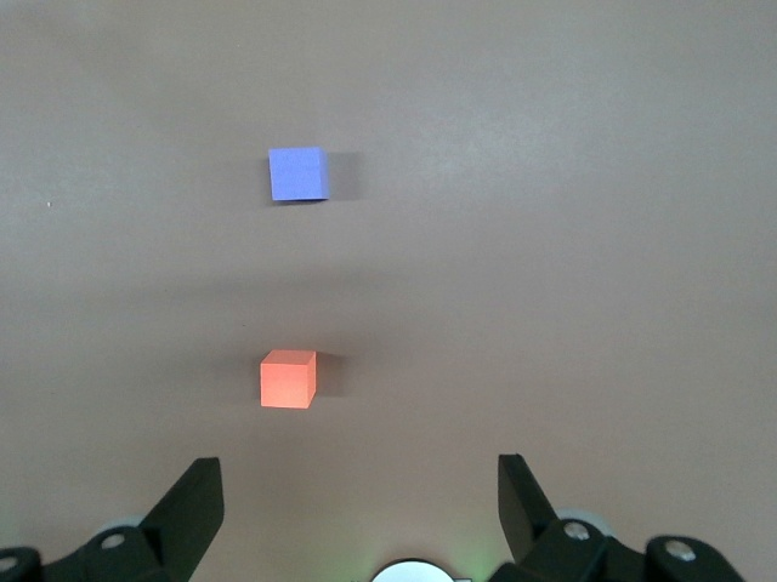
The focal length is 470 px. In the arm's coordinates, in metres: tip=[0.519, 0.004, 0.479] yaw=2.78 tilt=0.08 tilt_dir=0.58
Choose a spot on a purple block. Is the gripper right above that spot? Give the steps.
Purple block: pixel (298, 175)
Where the gripper would land: (396, 273)
Gap right in the picture ≈ -0.113 m
Gap up in the picture ≈ 0.126 m
Picture right, in the arm's axes = (cos(yaw), sin(yaw)) = (cos(2.78), sin(2.78)) = (-0.935, 0.354)
Picture up, in the arm's axes = (-sin(yaw), cos(yaw)) = (-0.354, -0.935)
Move = gap right × picture right + gap up × picture up = -0.113 × (-0.935, 0.354) + 0.126 × (-0.354, -0.935) = (0.061, -0.158) m
Target = tip + move = (0.519, 0.004) + (0.061, -0.158) = (0.580, -0.154) m
Distance to move = √(0.061² + (-0.158)²) = 0.169 m
Lined up (within 0.02 m)? 0.169 ≥ 0.02, so no
